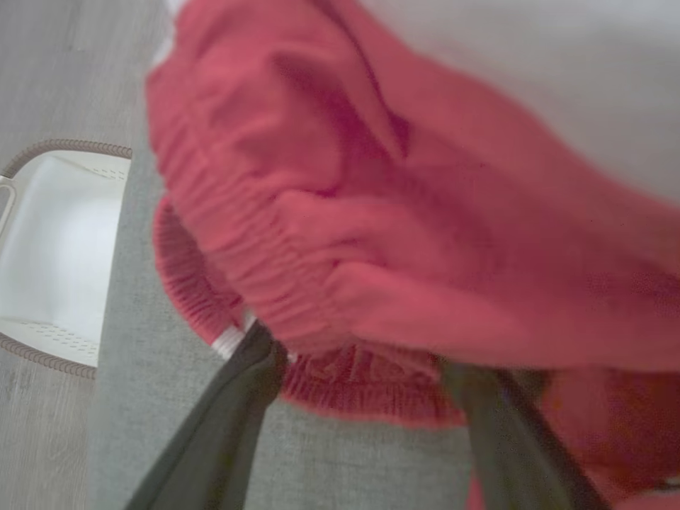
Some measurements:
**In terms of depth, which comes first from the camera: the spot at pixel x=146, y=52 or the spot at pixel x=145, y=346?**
I'd say the spot at pixel x=145, y=346.

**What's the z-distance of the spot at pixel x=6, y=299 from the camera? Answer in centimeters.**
Maybe 43.0 cm.

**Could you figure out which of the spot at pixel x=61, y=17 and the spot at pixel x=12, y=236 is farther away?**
The farther one is the spot at pixel x=61, y=17.

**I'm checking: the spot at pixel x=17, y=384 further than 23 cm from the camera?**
Yes.

